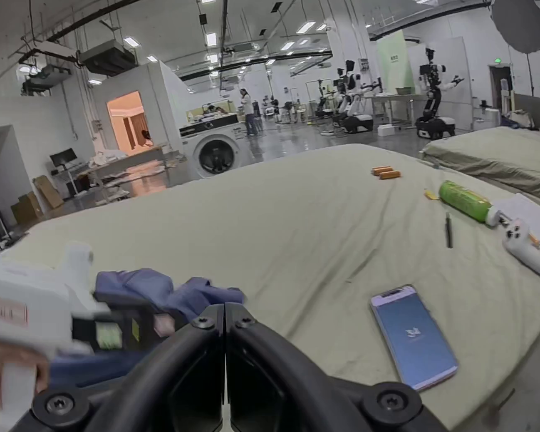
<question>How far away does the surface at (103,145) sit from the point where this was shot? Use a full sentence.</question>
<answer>The z-distance from the camera to the surface at (103,145) is 5.677 m.</answer>
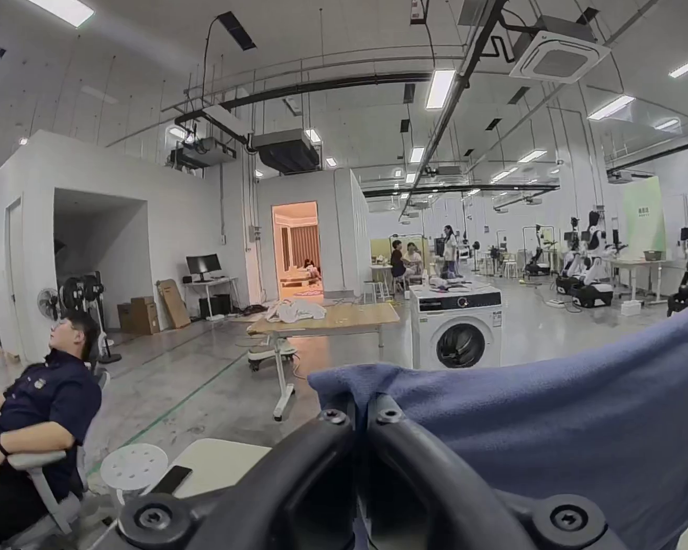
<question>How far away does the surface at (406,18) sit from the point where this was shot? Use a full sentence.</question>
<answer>The z-distance from the camera to the surface at (406,18) is 3.950 m.</answer>
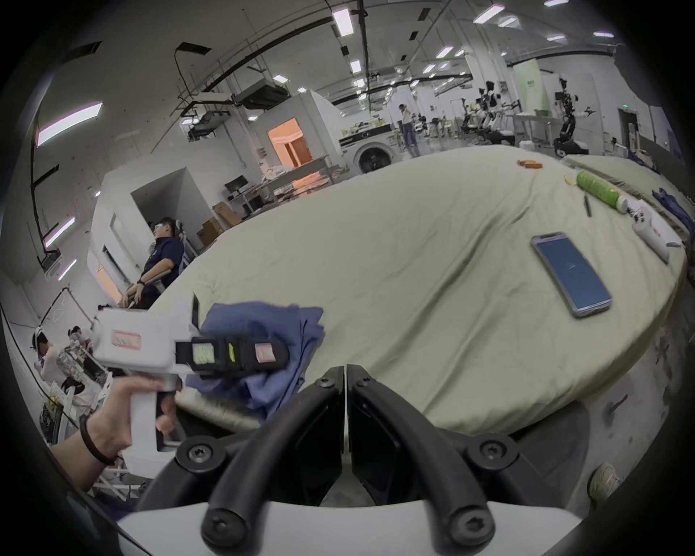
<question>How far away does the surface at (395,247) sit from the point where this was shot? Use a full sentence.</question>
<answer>The z-distance from the camera to the surface at (395,247) is 0.362 m.</answer>
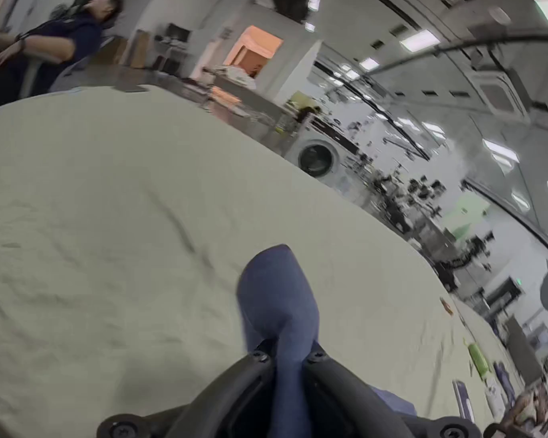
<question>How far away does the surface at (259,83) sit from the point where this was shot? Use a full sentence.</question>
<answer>The z-distance from the camera to the surface at (259,83) is 6.081 m.</answer>
